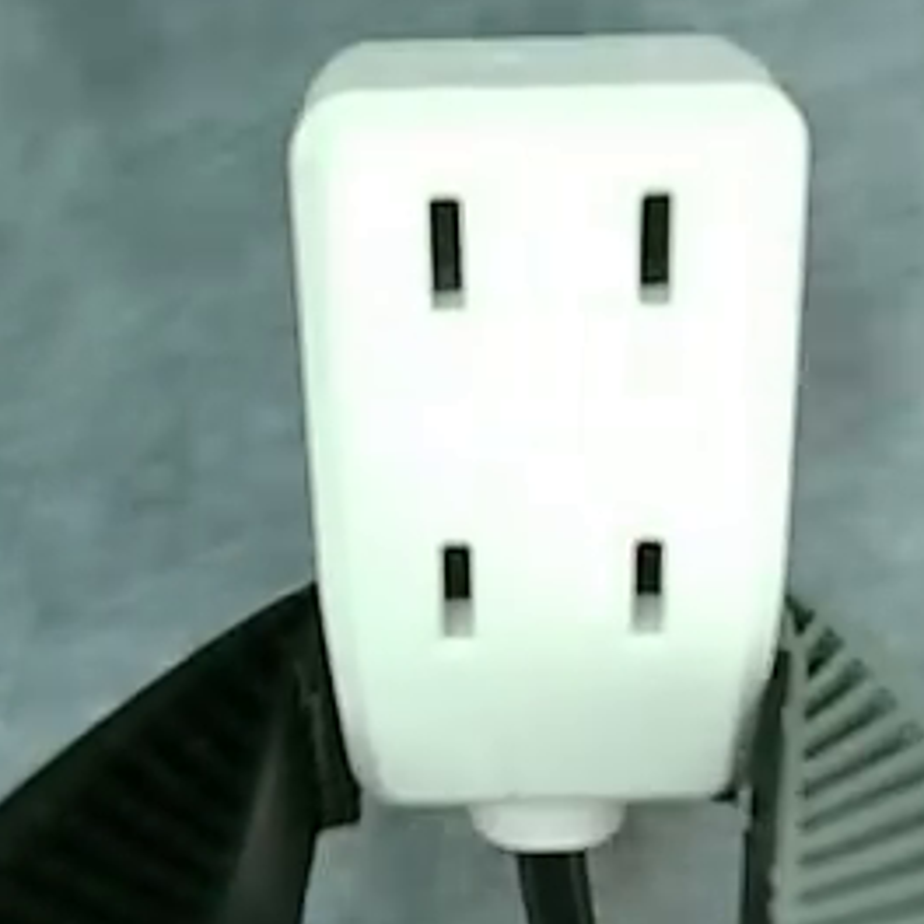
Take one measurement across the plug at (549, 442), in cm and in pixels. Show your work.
Actual size ≈ 3.1 cm
Opposite edges: (309, 442), (789, 442)
Size in the image = 789 - 309 = 480 px
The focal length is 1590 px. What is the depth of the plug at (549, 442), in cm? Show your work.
Depth = focal length · actual size / size in the image = 1590 · 3.1 / 480 = 10.3 cm
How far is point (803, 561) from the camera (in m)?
0.127
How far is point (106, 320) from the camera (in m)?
0.120
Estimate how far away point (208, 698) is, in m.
0.111
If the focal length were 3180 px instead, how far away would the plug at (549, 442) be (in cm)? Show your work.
Depth = focal length · actual size / size in the image = 3180 · 3.1 / 480 = 20.5 cm
